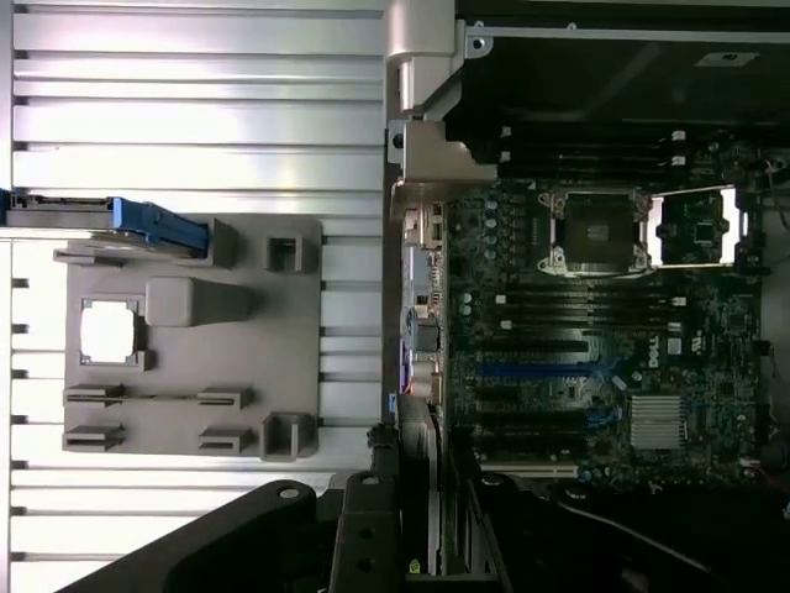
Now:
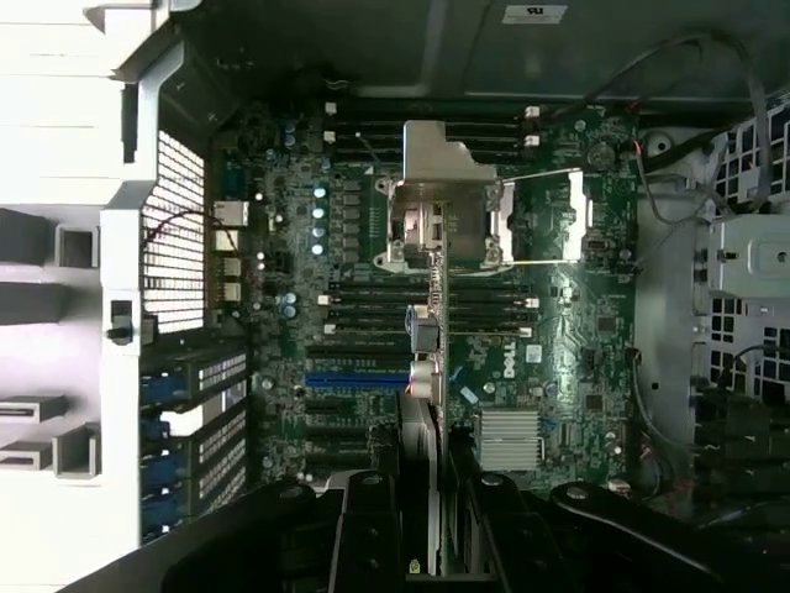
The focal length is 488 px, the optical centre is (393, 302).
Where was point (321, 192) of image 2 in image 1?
[494, 204]
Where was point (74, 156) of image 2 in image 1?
[258, 171]
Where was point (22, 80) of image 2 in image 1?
[212, 104]
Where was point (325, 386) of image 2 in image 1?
[493, 376]
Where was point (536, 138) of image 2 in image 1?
[682, 159]
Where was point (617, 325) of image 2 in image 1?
[746, 321]
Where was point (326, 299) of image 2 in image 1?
[503, 299]
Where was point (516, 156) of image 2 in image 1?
[661, 174]
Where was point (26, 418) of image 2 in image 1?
[228, 406]
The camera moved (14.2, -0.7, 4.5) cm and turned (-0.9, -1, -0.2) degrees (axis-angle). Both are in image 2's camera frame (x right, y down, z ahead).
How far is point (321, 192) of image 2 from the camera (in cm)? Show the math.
In image 1: (494, 204)
Lens distortion: small
Corrected for the turn = (494, 204) rotated by (0.9, 1, 0.2) degrees = (504, 196)
Parallax in x = 504 - 321 = 183 px
Pixels from centre = 504 - 393 = 111 px
Depth = (focal length · move right - pixels from centre · move ahead) / parallax = (488 · 14.2 - 111 · 4.5) / 183 = (6929.6 - 499.5) / 183 = 6430.1 / 183 = 35.1 cm
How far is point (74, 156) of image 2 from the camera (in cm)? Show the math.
In image 1: (258, 171)
Lens distortion: small
Corrected for the turn = (258, 171) rotated by (0.9, 1, 0.2) degrees = (267, 163)
Parallax in x = 267 - 74 = 193 px
Pixels from centre = 267 - 393 = -126 px
Depth = (focal length · move right - pixels from centre · move ahead) / parallax = (488 · 14.2 - (-126) · 4.5) / 193 = (6929.6 - (-567)) / 193 = 7496.6 / 193 = 38.8 cm
